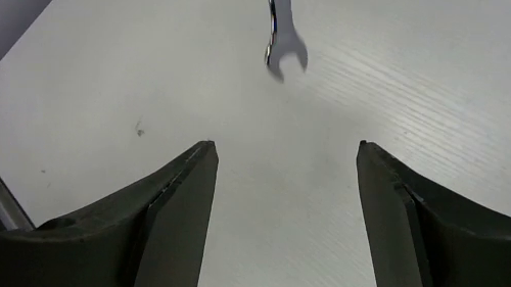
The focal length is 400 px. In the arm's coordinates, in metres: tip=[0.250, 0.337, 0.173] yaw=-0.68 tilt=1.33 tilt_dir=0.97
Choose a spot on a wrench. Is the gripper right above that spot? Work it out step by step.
Wrench: at (284, 39)
Where the gripper would land: (366, 221)
Offset right in the picture ≈ -0.018 m
Offset up in the picture ≈ 0.084 m
Picture right, in the arm's axes = (cos(yaw), sin(yaw)) = (cos(-0.68), sin(-0.68)) = (0.778, -0.629)
Picture up, in the arm's axes = (-sin(yaw), cos(yaw)) = (0.629, 0.778)
Move = offset right · picture right + offset up · picture up = -0.018 · (0.778, -0.629) + 0.084 · (0.629, 0.778) = (0.039, 0.077) m
Target = tip + move = (0.250, 0.337) + (0.039, 0.077) = (0.289, 0.414) m
Distance to move = √(0.039² + 0.077²) = 0.086 m
Lined up (within 0.02 m)? 0.086 ≥ 0.02, so no
